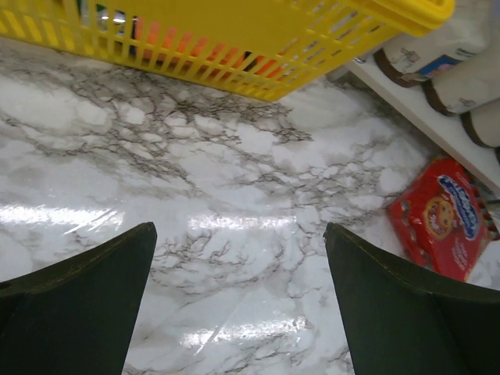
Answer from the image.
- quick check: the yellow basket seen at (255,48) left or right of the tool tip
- Right.
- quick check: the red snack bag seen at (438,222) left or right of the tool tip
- Right.
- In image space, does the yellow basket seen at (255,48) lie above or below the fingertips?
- Above.
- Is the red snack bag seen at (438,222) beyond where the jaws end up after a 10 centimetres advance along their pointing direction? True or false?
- True.
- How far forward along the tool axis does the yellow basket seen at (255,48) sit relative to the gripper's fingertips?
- Around 8.7 inches.
